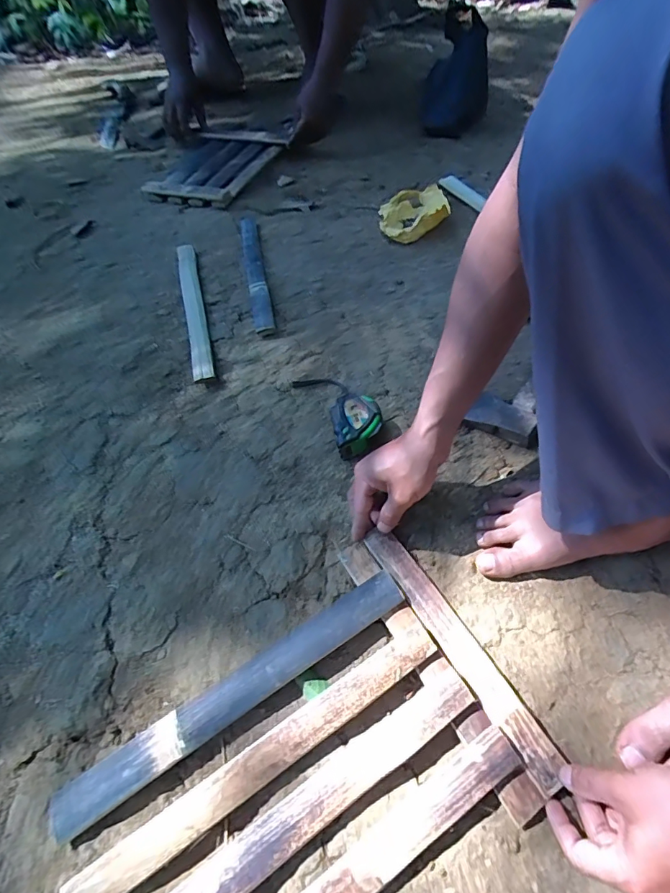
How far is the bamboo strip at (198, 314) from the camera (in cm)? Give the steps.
Opposite edges: (185, 245), (205, 381)
True size ≈ 22.6 cm
Size in pixels = √((205 - 185)² + (381 - 245)²) = 137 px
Focal length ≈ 450 px
Distance from the camera = focal length · true size / size in pixels = 450 · 22.6 / 137 = 74.2 cm
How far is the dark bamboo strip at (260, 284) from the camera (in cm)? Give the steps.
Opposite edges: (246, 218), (267, 336)
True size ≈ 21.0 cm
Size in pixels = √((267 - 246)² + (336 - 218)²) = 120 px
Distance from the camera = focal length · true size / size in pixels = 450 · 21.0 / 120 = 78.8 cm
